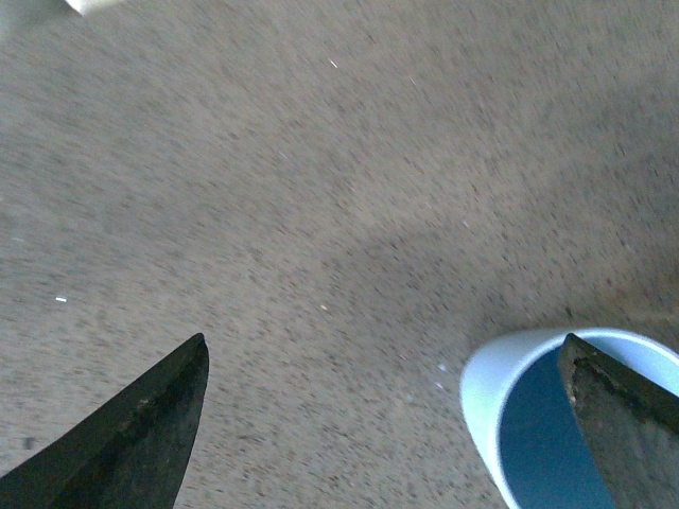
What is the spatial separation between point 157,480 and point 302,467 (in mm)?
180

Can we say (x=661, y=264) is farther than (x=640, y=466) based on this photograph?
Yes

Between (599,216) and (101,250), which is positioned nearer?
(599,216)

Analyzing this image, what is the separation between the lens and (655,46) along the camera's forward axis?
0.264 metres

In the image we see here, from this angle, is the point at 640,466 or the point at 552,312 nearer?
the point at 640,466

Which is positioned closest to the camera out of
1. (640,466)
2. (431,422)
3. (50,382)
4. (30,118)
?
(640,466)

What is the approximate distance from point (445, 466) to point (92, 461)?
21.5 centimetres

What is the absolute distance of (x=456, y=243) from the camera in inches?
9.99

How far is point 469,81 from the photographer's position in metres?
0.271

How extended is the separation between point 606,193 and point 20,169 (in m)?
0.378

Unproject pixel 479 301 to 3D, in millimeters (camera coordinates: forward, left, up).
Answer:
(247, -82, -24)

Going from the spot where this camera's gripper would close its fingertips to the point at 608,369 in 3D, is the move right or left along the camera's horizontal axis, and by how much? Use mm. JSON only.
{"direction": "right", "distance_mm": 46}

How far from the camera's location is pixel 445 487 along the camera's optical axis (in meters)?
0.233

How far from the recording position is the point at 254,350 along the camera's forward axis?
253mm

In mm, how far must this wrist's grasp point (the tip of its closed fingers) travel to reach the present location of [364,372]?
151

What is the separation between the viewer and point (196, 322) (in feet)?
0.848

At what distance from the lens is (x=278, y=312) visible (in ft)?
0.839

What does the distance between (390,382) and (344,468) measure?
0.180 ft

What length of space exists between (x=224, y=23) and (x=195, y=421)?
11.21 inches

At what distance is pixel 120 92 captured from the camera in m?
0.288

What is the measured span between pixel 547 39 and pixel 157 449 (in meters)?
0.312

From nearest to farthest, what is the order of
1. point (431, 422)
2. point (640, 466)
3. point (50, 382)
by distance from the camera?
point (640, 466) < point (431, 422) < point (50, 382)

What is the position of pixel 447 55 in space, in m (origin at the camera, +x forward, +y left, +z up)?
(0.275, -0.071, 0.134)

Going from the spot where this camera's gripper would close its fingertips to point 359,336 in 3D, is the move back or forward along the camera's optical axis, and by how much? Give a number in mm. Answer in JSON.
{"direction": "forward", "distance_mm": 148}

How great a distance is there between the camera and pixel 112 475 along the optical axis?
6.5 centimetres

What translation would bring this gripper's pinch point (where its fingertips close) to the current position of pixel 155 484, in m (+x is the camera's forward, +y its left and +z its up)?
(-0.024, 0.043, -0.020)

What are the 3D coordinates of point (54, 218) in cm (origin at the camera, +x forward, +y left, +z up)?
(27.7, 18.8, 2.8)
